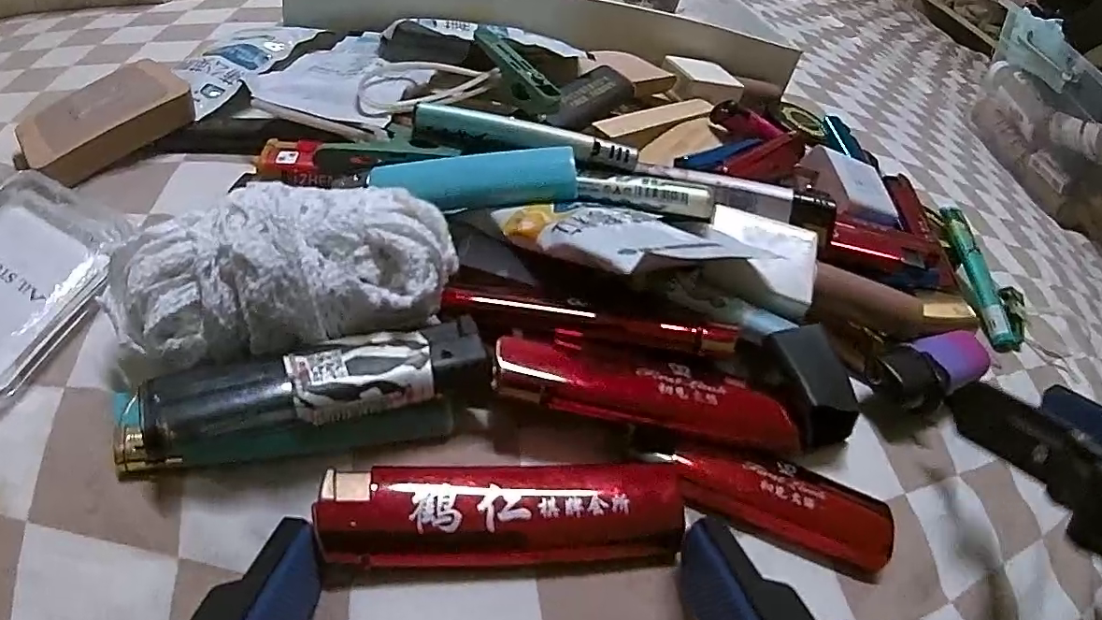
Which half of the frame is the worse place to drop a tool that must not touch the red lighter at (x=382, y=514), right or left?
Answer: Left.
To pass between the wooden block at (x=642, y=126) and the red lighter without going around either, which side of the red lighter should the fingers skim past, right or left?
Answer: Right.
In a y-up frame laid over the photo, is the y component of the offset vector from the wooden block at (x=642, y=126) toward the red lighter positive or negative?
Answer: Negative.
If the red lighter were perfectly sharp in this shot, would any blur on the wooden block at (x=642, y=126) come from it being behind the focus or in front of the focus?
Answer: Behind the focus.
